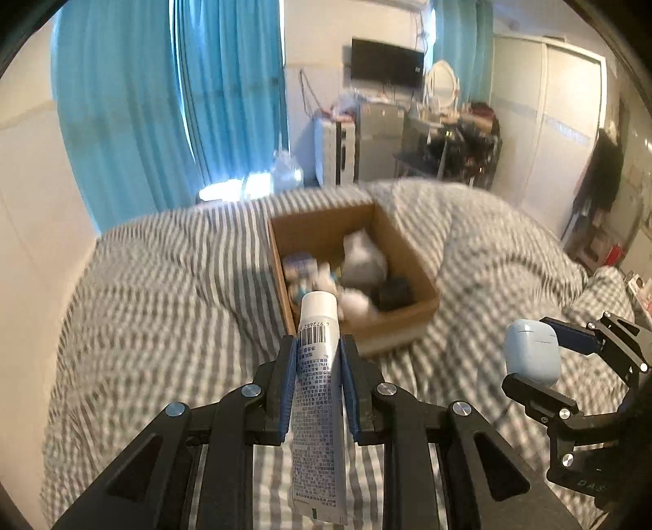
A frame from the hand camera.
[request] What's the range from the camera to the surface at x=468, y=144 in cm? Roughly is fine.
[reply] 115 cm
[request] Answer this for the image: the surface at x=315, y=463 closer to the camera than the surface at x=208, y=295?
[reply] Yes
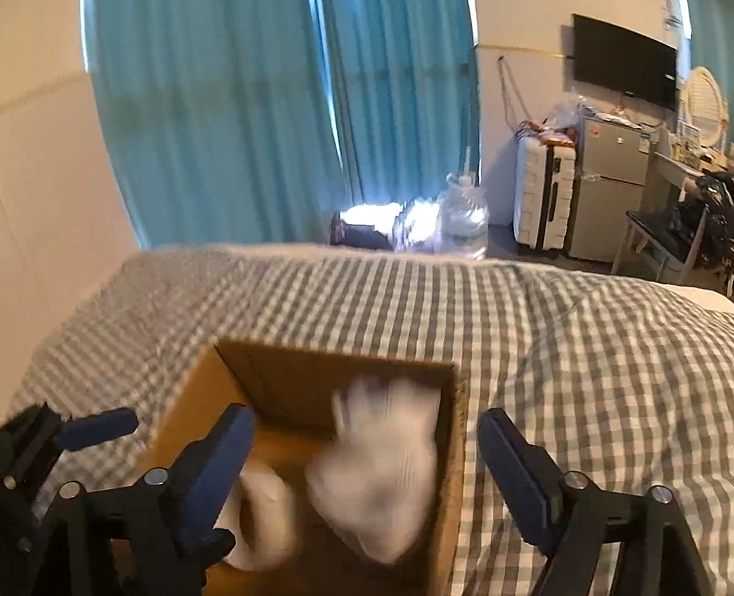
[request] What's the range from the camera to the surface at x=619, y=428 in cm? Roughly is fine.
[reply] 19 cm
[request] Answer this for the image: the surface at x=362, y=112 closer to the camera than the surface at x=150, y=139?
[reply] No
